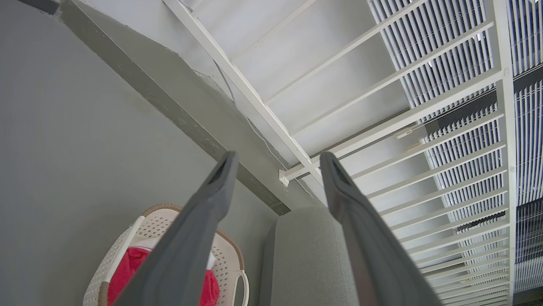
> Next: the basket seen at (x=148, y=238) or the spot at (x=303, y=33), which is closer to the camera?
the basket seen at (x=148, y=238)
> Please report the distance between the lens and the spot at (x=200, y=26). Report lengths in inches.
26.8 in
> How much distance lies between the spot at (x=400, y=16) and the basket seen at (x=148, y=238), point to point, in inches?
36.5 in
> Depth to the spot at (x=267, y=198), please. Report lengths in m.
0.956 m
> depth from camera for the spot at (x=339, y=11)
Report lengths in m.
0.828 m
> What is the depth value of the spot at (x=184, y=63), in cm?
84.3 cm
